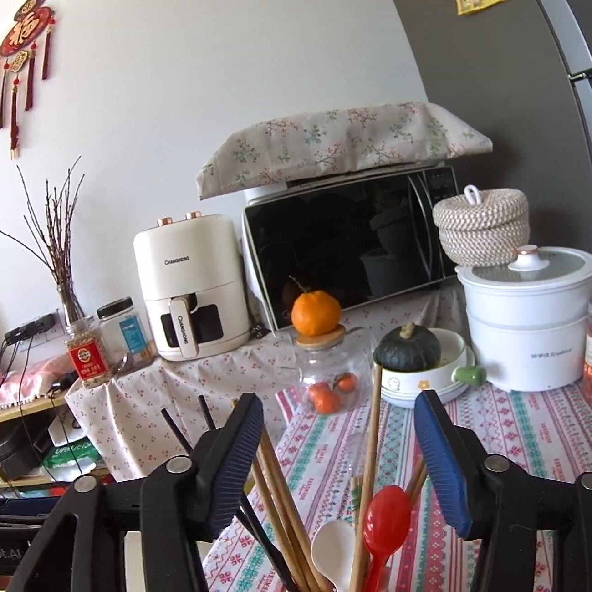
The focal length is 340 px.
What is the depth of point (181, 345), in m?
0.60
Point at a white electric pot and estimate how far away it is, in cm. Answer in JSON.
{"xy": [526, 307], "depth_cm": 40.6}
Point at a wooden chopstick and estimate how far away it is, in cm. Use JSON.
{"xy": [359, 543], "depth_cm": 16.3}
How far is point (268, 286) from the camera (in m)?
0.63
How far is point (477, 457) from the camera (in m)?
0.08
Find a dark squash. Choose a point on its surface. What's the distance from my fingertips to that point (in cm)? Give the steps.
Where the fingertips would meet: pixel (344, 399), depth: about 12.9 cm
Dark squash: pixel (409, 348), depth: about 50.3 cm
Forward = object depth - fingertip depth = 50.3 - 12.9 = 37.4 cm
Right of the fingertips: about 10.2 cm
Down from the fingertips: about 2.7 cm
Total distance = sqrt(forward^2 + right^2 + down^2) = sqrt(37.4^2 + 10.2^2 + 2.7^2) = 38.9 cm
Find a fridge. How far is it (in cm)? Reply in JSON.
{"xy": [576, 91], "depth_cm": 43.8}
